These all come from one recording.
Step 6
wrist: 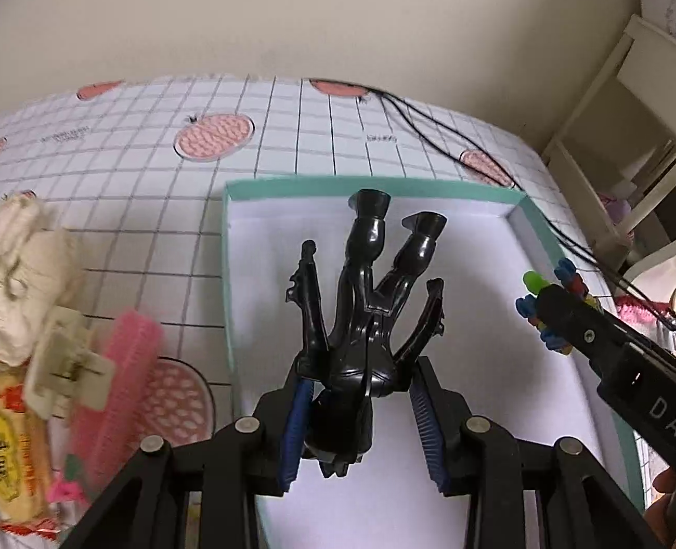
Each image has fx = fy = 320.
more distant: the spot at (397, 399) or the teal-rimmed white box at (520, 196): the teal-rimmed white box at (520, 196)
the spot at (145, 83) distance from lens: 26.0 centimeters
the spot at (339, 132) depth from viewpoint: 25.9 centimeters
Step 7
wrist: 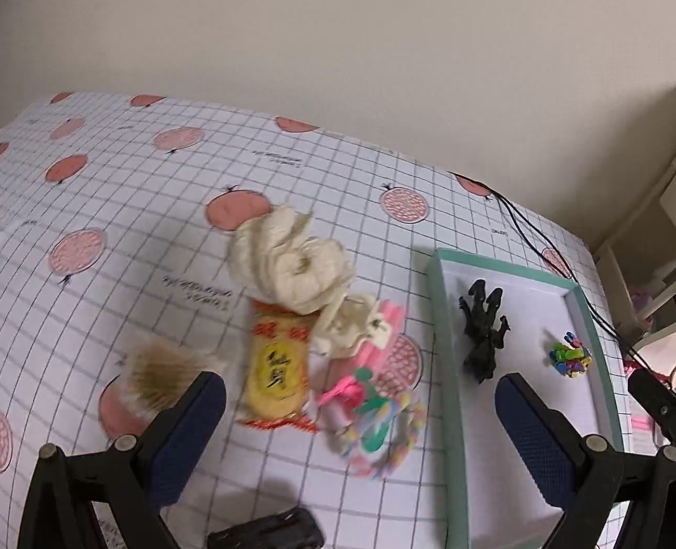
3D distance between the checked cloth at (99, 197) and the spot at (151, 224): 9.7 centimeters
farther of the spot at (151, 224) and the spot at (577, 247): the spot at (577, 247)
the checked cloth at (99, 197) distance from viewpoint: 29.0 centimeters
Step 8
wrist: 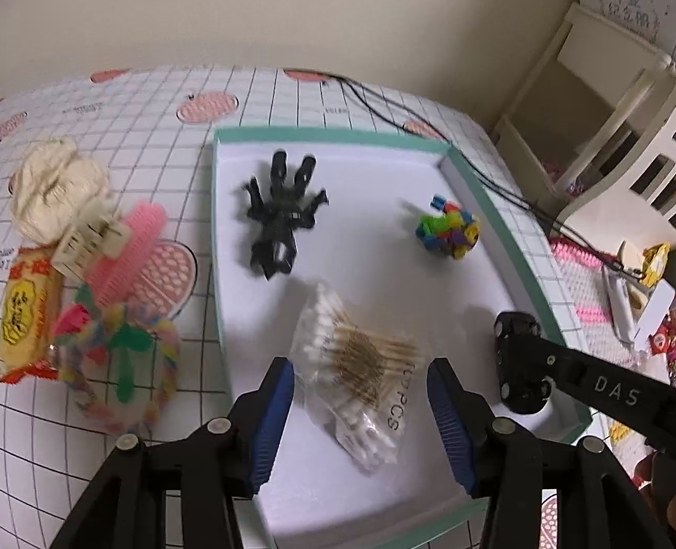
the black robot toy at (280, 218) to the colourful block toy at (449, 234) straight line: 11.9 centimeters
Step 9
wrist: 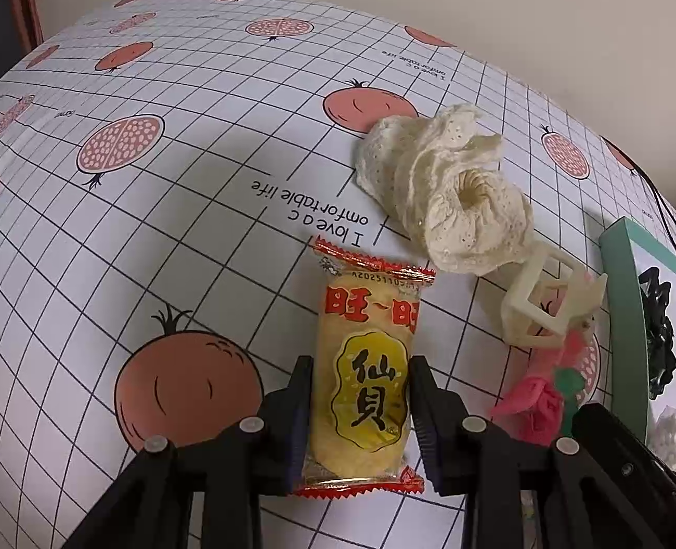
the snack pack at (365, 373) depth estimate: 10.3 centimeters
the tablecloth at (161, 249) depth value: 14.3 centimeters
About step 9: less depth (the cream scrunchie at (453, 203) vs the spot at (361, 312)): the spot at (361, 312)
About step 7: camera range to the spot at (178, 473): 6.7 centimeters
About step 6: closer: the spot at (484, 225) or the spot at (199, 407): the spot at (199, 407)
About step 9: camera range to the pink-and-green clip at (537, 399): 11.0 centimeters
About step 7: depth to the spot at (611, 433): 22.7 centimeters
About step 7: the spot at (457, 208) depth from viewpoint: 41.0 centimeters
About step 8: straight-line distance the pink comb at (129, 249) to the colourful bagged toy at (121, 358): 6.3 centimeters
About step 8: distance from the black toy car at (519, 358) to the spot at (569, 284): 19.1 centimeters
